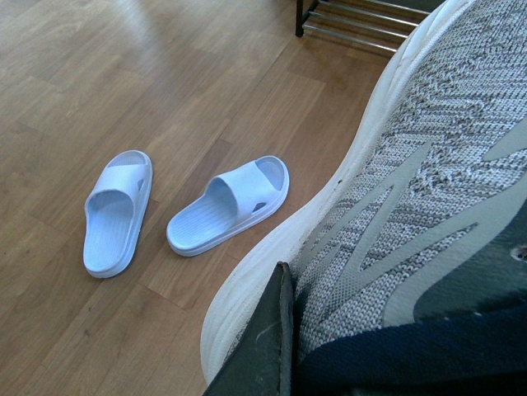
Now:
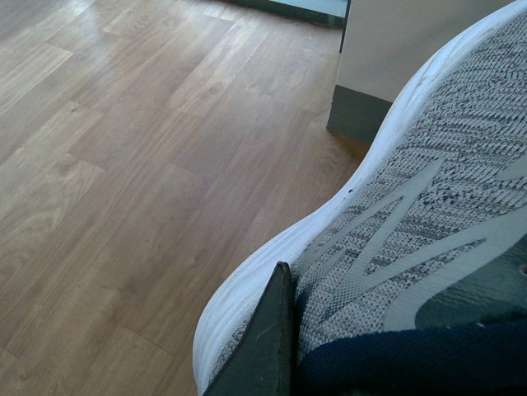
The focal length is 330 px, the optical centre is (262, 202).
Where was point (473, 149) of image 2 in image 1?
moved
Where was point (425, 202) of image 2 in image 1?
moved
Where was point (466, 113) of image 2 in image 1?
moved
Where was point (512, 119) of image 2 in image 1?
moved
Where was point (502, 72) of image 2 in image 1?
moved
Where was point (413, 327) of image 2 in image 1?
on the gripper
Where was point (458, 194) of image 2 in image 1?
moved
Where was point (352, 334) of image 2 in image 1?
on the gripper
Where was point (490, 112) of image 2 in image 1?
moved
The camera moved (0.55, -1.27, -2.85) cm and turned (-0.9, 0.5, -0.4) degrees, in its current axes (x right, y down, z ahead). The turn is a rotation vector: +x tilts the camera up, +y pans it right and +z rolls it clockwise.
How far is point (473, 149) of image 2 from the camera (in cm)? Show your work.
Same point in image 1: it moved, so can't triangulate
Depth by eye ≈ 8.9 cm
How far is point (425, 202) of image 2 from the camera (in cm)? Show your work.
Same point in image 1: it moved, so can't triangulate
Depth by eye ≈ 8.0 cm
